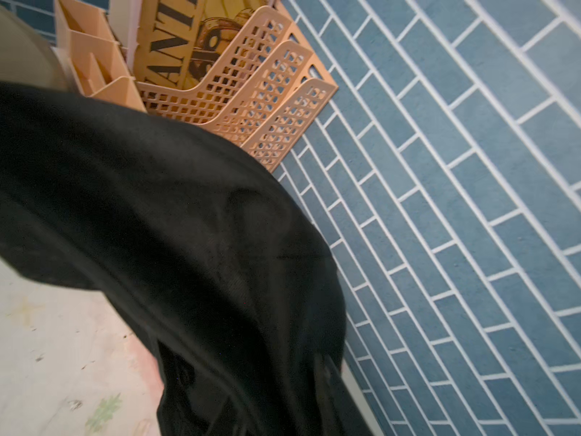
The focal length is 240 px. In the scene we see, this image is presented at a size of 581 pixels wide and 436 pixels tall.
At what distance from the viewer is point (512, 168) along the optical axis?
32.8 centimetres

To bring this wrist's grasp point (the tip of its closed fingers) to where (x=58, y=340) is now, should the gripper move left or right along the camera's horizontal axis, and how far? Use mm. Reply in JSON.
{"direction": "left", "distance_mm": 269}

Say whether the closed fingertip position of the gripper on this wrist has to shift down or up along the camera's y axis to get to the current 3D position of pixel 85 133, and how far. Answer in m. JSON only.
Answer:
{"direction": "up", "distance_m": 0.076}

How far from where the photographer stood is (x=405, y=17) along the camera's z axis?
0.373 m

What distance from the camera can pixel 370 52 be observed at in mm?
413

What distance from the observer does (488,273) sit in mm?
361

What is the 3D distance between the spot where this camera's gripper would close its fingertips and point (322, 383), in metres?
0.023

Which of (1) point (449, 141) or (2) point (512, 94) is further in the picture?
(1) point (449, 141)

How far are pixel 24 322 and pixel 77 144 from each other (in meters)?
0.336

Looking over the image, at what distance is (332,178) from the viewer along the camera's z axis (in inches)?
19.69

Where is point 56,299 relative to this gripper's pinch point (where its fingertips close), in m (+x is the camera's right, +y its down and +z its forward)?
(-0.286, 0.040, 0.193)

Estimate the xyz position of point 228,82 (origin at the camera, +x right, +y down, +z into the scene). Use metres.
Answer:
(-0.129, -0.262, 0.512)

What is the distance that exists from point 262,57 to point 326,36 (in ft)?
0.452

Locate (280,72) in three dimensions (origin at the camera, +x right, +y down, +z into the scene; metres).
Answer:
(-0.021, -0.264, 0.486)

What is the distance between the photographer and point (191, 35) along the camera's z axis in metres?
0.441

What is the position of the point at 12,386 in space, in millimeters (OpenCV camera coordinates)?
(-286, 160, 234)

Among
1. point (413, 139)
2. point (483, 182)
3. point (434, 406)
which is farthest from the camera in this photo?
point (434, 406)

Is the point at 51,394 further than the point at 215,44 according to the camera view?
No

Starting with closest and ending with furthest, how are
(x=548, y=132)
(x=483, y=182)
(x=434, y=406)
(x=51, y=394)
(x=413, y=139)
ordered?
(x=51, y=394), (x=548, y=132), (x=483, y=182), (x=413, y=139), (x=434, y=406)

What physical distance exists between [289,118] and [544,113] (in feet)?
1.158

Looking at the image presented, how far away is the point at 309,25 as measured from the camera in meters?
0.471

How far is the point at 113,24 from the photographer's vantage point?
44.4cm

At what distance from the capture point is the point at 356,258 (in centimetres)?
49.8

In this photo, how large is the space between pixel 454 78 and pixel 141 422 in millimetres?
578

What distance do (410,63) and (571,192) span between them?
25.1 centimetres

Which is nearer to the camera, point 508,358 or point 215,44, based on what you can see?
point 508,358

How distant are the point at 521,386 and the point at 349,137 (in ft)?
1.437
